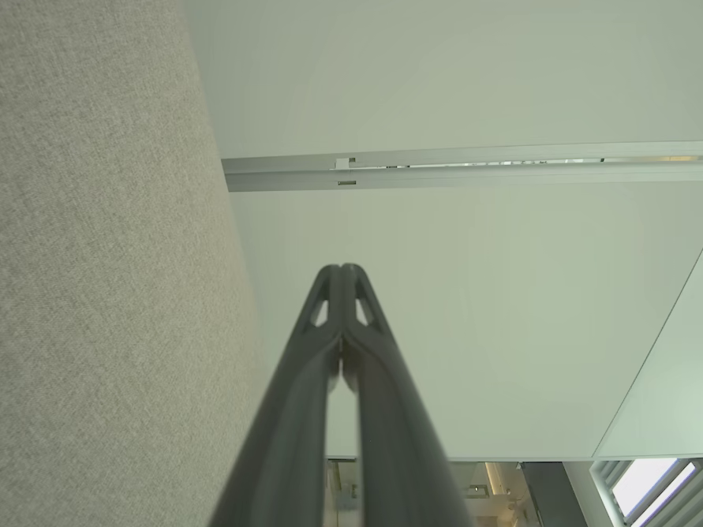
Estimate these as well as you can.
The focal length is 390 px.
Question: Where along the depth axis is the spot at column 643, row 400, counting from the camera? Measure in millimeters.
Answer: 1052

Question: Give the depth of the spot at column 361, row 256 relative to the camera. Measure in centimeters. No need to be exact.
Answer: 83

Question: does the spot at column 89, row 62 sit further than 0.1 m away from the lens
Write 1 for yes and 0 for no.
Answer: 1

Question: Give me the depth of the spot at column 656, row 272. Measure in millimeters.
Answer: 827

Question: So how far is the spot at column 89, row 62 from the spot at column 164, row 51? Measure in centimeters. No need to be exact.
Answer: 10

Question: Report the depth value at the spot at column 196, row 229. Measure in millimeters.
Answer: 319

